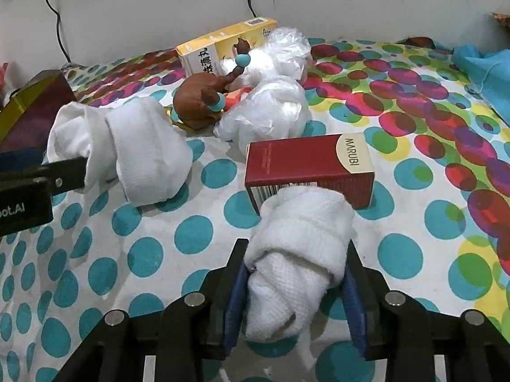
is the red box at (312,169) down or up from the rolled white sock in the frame Up.
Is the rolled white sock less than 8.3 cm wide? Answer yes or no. Yes.
